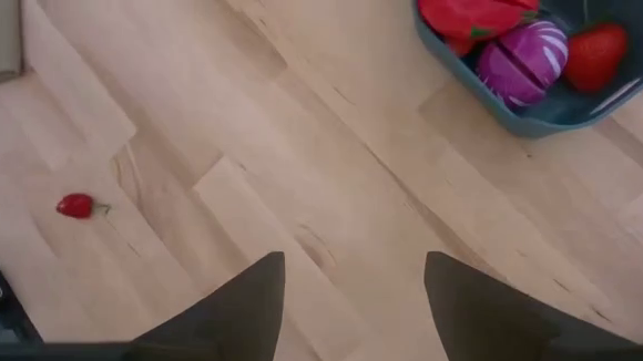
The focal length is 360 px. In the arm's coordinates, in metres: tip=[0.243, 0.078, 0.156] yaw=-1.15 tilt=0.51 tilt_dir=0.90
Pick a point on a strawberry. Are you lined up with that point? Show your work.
Strawberry: at (595, 55)
Spot straight below the gripper: (395, 245)
Gap right in the picture: about 0.128 m
Gap up in the picture: about 0.121 m
Picture right, in the arm's axes = (cos(yaw), sin(yaw)) = (cos(-1.15), sin(-1.15)) = (0.408, -0.913)
Picture up, in the arm's axes = (-sin(yaw), cos(yaw)) = (0.913, 0.408)
Move = gap right * picture right + gap up * picture up = 0.128 * (0.408, -0.913) + 0.121 * (0.913, 0.408) = (0.163, -0.067) m
Target = tip + move = (0.243, 0.078) + (0.163, -0.067) = (0.406, 0.011) m
Length of the move = sqrt(0.163^2 + (-0.067)^2) = 0.176 m
Lined up (within 0.02 m)? 0.176 >= 0.02, so no
